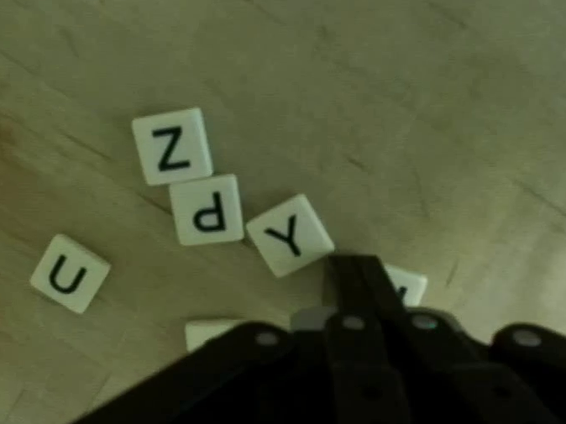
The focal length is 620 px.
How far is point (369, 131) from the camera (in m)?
0.161
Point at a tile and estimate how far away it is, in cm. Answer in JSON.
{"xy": [70, 273], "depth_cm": 18.0}
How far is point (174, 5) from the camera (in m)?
0.156
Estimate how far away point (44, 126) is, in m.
0.171
